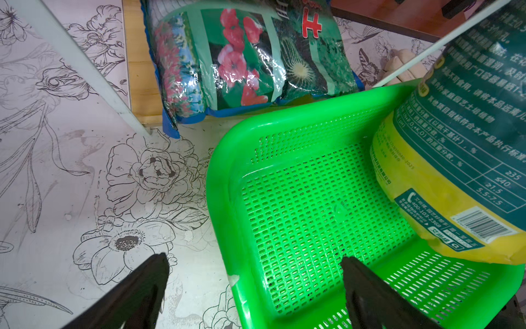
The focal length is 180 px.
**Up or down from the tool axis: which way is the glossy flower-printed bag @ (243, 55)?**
Up

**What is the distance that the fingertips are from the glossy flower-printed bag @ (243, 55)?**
Around 16.3cm

